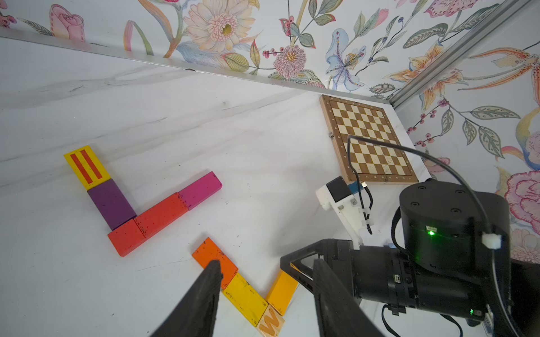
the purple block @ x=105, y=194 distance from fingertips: 26 centimetres
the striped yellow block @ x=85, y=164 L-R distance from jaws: left 24 centimetres
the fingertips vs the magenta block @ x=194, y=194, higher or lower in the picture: lower
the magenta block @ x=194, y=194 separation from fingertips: 22 centimetres
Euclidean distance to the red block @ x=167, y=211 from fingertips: 21 centimetres
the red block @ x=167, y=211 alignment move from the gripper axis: left 14 centimetres and down 8 centimetres
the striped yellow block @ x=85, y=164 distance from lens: 25 centimetres
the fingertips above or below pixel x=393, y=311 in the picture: above
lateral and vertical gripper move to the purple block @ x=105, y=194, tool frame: left 21 centimetres and down 5 centimetres
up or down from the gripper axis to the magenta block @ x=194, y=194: down
